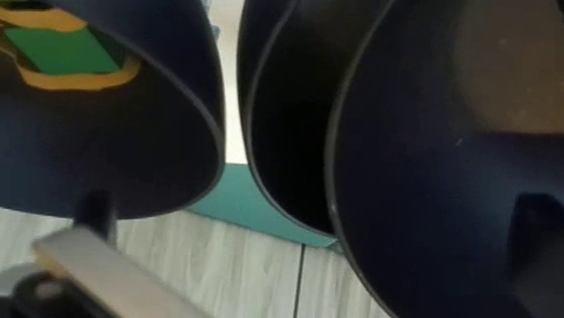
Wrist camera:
From the lens, the spot at column 233, row 29 is about 0.307m away.
The depth at the spot at column 309, row 297 is 1.557m.
The camera is separated from the spot at column 129, row 186 by 0.286m.
In camera coordinates, the spot at column 171, row 94 has a depth of 0.276m.
From the viewpoint of this photo, the spot at column 455, row 64 is 0.251m away.
The estimated depth of the spot at column 253, row 134 from the camera is 0.200m.
The spot at column 487, row 21 appears at a camera distance of 0.239m.
